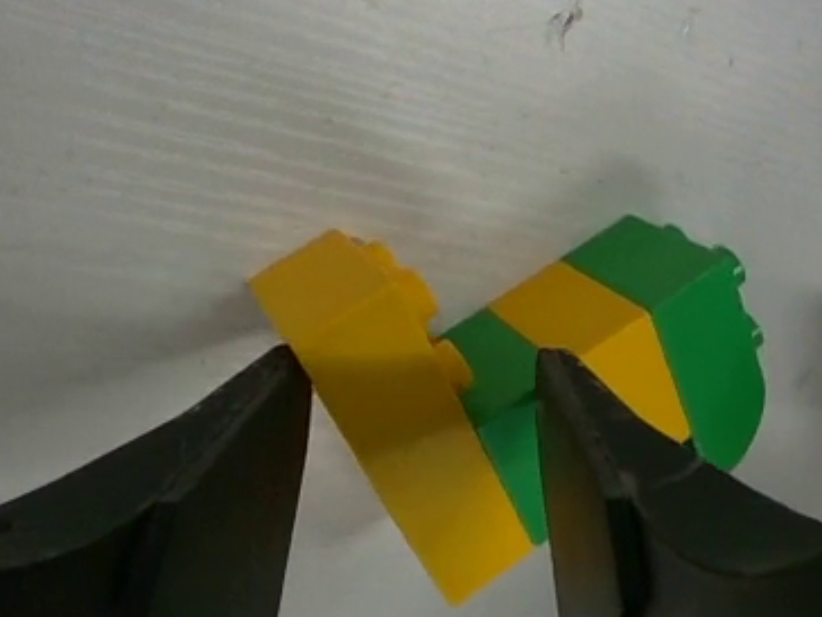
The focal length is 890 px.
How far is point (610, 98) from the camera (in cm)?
17.9
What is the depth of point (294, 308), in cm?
14.4
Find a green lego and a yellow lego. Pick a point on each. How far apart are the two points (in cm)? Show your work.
Green lego: at (685, 281), depth ~ 16.3 cm
Yellow lego: at (351, 313), depth ~ 13.6 cm
Difference across the image ~ 5.8 cm
Depth difference = 16.3 - 13.6 = 2.7 cm
Straight-line distance = sqrt(difference across the image**2 + depth difference**2) = sqrt(5.8**2 + 2.7**2) = 6.4 cm
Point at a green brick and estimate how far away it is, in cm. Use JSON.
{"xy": [511, 437], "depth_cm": 15.3}
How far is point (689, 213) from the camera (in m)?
0.198
